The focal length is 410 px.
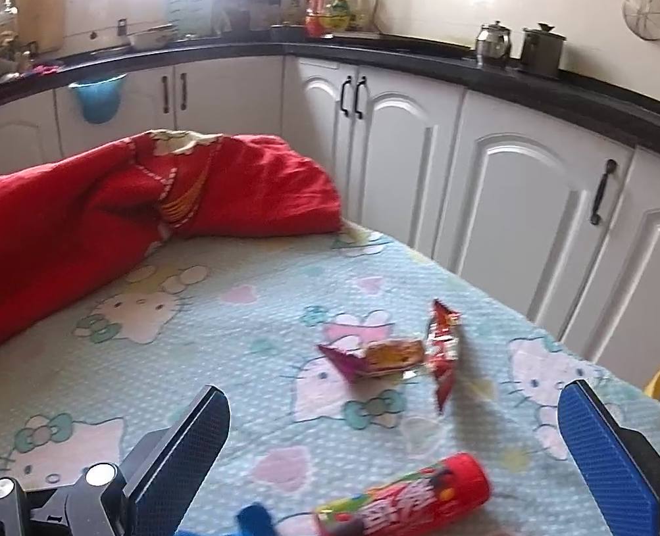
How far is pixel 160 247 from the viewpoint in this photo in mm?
416

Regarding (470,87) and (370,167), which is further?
(370,167)

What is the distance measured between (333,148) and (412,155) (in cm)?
36.0

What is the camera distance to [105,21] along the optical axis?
1.327m

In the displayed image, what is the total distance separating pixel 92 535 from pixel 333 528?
5.52 inches

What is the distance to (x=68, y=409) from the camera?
9.07 inches

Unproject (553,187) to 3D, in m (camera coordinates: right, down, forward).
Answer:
(0.423, -0.160, 0.684)

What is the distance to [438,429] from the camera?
241 millimetres

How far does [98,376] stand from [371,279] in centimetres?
25.4

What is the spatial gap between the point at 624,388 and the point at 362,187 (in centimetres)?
103.2

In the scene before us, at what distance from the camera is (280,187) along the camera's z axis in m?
0.438

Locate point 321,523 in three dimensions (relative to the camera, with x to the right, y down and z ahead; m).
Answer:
(-0.008, 0.120, 0.165)

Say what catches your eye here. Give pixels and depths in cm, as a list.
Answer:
- bed (139, 363): 27.5 cm

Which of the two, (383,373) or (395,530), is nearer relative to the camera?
(395,530)

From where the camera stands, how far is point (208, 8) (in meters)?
1.528

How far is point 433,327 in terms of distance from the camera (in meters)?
0.311

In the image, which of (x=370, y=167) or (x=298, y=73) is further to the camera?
(x=298, y=73)

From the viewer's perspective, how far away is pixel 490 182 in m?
0.814
